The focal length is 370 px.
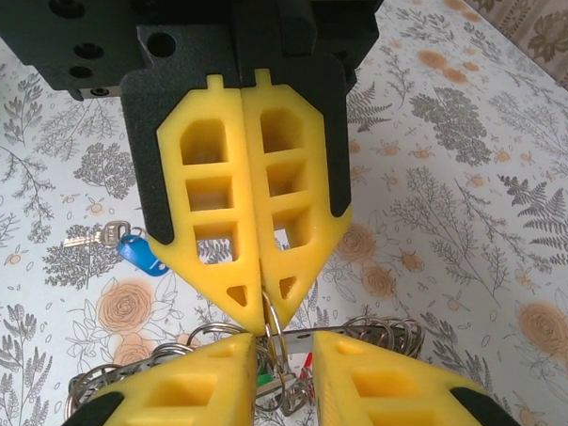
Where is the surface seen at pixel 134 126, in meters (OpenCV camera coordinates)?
(-0.033, -0.019, 0.080)

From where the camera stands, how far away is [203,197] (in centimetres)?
9.4

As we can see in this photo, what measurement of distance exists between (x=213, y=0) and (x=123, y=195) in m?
0.282

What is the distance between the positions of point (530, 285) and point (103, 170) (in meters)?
0.404

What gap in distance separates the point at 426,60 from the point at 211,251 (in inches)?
15.78

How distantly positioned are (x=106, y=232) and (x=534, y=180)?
43.5 centimetres

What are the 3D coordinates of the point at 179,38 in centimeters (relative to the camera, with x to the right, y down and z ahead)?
(-2.4, -4.0, 8.2)

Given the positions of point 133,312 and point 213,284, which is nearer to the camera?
point 213,284

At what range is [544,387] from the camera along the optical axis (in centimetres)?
27.8

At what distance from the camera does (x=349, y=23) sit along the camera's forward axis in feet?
0.377

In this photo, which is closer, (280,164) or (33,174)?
(280,164)

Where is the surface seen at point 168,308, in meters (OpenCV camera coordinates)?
(-0.088, 0.074, 0.281)

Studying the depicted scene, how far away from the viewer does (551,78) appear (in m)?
0.508

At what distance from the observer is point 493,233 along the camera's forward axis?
1.152 ft

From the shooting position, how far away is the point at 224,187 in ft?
0.299

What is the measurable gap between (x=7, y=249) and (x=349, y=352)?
12.60 inches

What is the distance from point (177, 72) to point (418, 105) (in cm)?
42.1

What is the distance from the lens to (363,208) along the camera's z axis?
1.156 ft

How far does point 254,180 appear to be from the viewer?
0.088 metres

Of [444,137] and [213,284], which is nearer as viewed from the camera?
[213,284]

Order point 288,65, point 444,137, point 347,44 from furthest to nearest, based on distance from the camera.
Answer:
point 444,137 → point 347,44 → point 288,65

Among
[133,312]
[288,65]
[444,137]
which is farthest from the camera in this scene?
[444,137]

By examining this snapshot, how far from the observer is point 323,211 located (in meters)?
0.096
